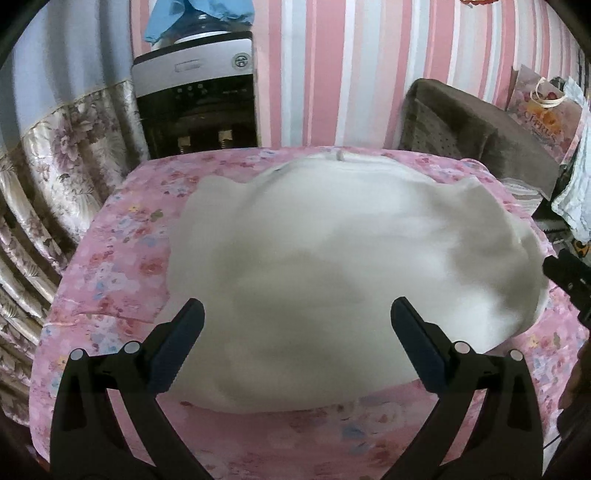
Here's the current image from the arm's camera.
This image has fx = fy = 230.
Q1. How far away from the viewer does the surface at 453,237 sit? Round it.
A1. Around 22 centimetres.

Q2. Distance between the surface at 391,339 and the surface at 351,198 please
Round it.
A2. Around 17 centimetres.

Q3. Give me the depth of the surface at 391,339. Round it.
A3. Around 14 centimetres.

Q4. How far does the surface at 427,360 lie from the point of view of this shot? Round it.
A4. Around 7 centimetres.

Q5. Quick one: depth of the surface at 451,172? Round it.
A5. Around 45 centimetres.

